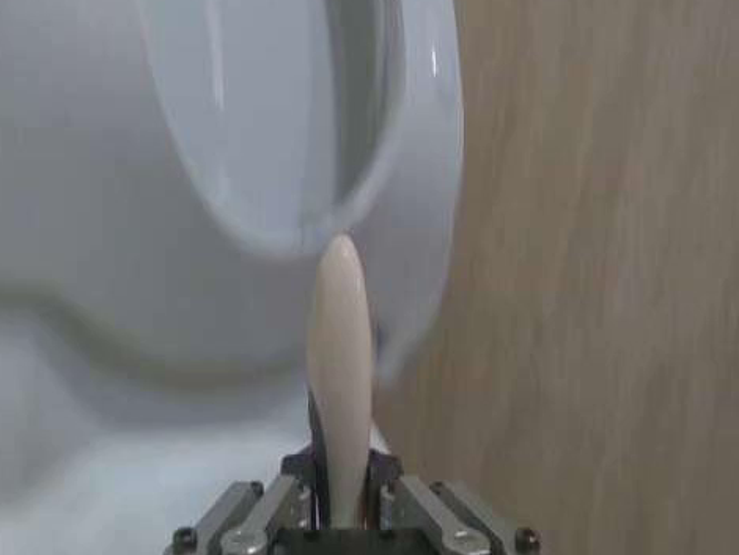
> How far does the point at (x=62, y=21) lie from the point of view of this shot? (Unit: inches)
7.8in or so.
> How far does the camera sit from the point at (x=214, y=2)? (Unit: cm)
Estimated at 35.1cm.
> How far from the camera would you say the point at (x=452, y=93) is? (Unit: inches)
It's 16.3in away.
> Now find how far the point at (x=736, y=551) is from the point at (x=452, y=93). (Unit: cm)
approx 44.6cm
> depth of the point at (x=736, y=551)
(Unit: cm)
That's 52.6cm.
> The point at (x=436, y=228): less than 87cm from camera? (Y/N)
Y
